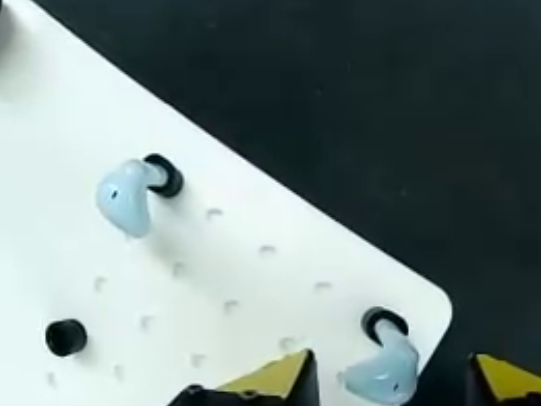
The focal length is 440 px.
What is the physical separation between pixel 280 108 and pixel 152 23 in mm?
63

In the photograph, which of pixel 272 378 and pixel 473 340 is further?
pixel 473 340

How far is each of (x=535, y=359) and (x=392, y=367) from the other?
7.8cm

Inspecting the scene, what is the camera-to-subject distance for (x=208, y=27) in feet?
0.506

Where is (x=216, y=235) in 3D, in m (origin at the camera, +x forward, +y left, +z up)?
(0.134, 0.017, -0.010)

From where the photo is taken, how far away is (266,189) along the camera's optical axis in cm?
13.5

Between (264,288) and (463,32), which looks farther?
(463,32)

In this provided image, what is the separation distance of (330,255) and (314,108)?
5.1cm

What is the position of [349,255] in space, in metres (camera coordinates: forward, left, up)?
(0.131, -0.024, -0.016)

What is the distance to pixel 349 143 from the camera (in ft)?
0.476

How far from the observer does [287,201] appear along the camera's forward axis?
134 millimetres

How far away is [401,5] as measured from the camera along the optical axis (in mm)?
153

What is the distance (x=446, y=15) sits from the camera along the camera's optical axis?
0.152m

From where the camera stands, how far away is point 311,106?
0.148 m

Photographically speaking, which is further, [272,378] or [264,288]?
[264,288]

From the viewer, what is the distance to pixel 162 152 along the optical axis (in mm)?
138

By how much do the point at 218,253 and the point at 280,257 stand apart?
1.9 cm

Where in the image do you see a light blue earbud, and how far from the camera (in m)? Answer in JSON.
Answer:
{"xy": [380, 380], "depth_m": 0.093}
